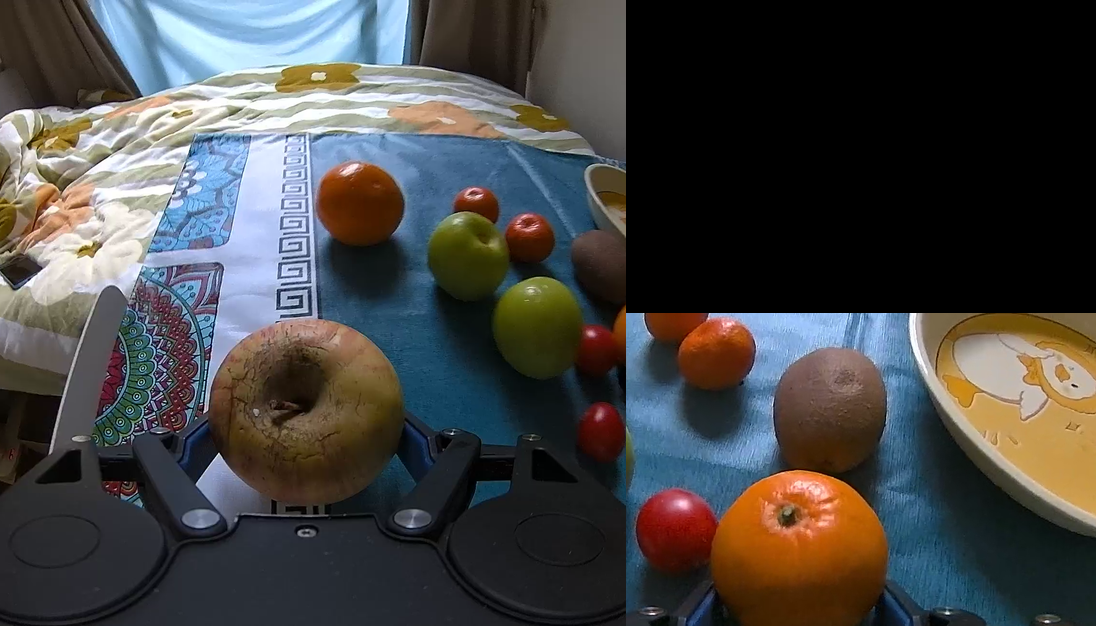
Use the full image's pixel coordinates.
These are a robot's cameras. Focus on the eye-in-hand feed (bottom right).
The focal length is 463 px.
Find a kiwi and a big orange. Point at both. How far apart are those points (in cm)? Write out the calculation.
Kiwi: pixel (830, 410), depth ~ 18.3 cm
Big orange: pixel (799, 552), depth ~ 12.0 cm
Offset across the image ~ 4.9 cm
Depth offset = 18.3 - 12.0 = 6.3 cm
Straight-line distance = sqrt(offset across the image**2 + depth offset**2) = sqrt(4.9**2 + 6.3**2) = 8.0 cm
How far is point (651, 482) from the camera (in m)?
0.201
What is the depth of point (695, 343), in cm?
21.5
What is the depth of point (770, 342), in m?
0.256
